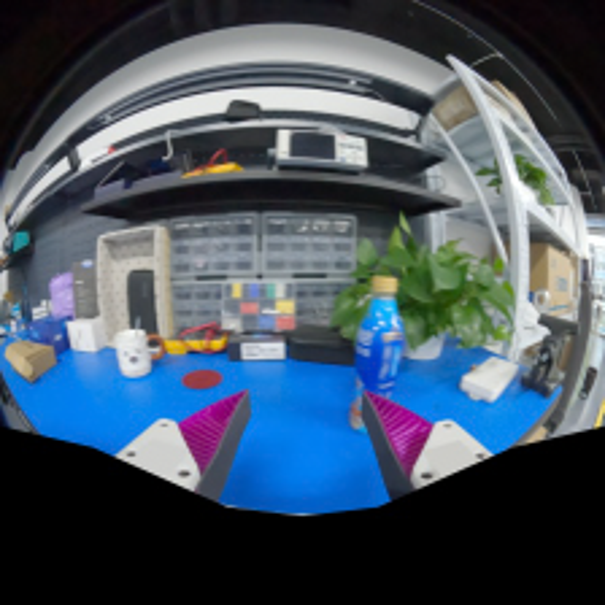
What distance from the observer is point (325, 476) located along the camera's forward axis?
8.52 inches

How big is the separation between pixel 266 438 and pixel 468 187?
137.6cm

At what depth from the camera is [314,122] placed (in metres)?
0.549

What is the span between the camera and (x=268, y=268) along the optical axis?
0.652m

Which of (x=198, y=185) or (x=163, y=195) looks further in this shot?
(x=163, y=195)

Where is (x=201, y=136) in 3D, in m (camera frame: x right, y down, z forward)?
(-0.323, -0.517, 0.549)

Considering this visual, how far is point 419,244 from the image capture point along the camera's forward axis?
2.776ft

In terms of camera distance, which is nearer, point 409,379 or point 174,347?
point 409,379

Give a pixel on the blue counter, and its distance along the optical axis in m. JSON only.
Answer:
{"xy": [284, 406], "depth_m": 0.370}

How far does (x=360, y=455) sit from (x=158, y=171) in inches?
37.27

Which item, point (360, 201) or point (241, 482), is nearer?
point (241, 482)

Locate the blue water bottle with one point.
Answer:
(382, 344)

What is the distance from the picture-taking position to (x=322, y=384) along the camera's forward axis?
17.50 inches

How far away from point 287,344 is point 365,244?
1.011 ft

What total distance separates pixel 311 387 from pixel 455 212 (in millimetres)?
938

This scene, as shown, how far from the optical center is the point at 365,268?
1.696 ft

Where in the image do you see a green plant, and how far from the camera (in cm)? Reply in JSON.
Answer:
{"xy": [446, 284], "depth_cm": 34.5}

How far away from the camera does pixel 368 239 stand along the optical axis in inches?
31.95

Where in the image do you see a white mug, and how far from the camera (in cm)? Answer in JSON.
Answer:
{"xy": [133, 352], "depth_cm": 38.7}

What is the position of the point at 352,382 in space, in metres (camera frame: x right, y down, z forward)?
(0.098, 0.164, 0.453)

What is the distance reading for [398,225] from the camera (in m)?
0.816
